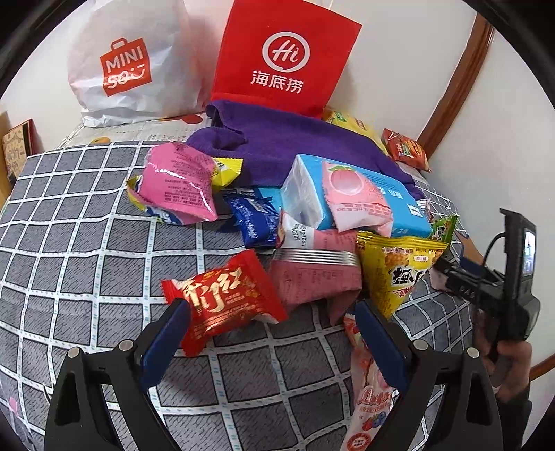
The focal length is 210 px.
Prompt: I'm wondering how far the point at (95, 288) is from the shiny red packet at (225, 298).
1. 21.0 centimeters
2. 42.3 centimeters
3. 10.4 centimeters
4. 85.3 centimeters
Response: 3

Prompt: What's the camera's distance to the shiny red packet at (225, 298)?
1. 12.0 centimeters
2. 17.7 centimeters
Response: 1

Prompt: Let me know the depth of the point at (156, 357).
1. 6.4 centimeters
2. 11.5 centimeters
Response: 1

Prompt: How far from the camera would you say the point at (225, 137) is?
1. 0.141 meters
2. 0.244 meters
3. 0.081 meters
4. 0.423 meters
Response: 2

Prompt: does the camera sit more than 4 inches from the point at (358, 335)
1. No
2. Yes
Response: 2

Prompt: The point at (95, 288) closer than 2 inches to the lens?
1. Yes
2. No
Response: 2

